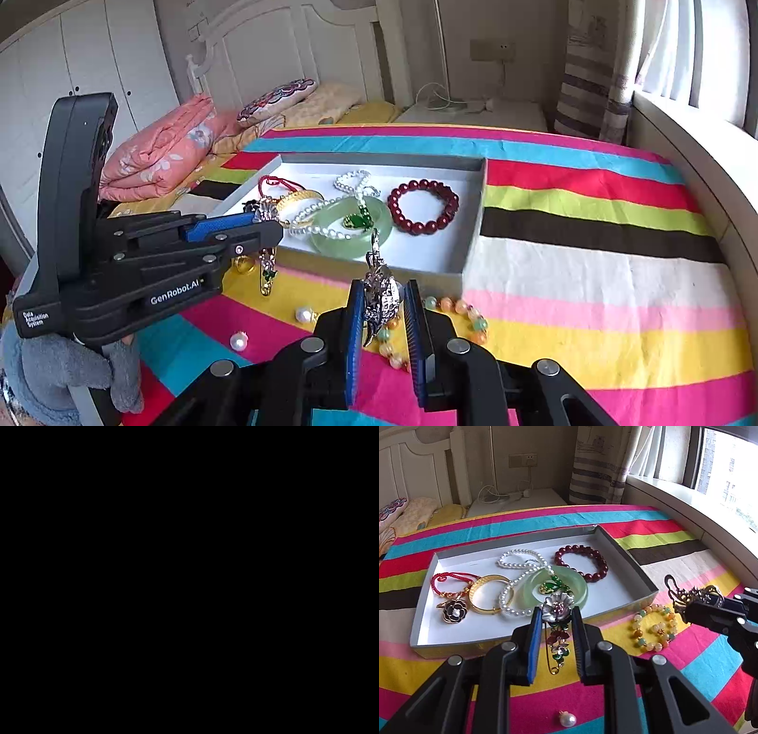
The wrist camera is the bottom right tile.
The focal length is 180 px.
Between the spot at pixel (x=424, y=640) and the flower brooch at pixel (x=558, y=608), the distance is 16.7 cm.
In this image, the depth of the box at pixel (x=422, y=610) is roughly 16.1 cm.
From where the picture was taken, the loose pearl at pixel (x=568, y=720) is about 11.6 cm away.
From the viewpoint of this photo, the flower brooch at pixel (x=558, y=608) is 12.5 cm away.
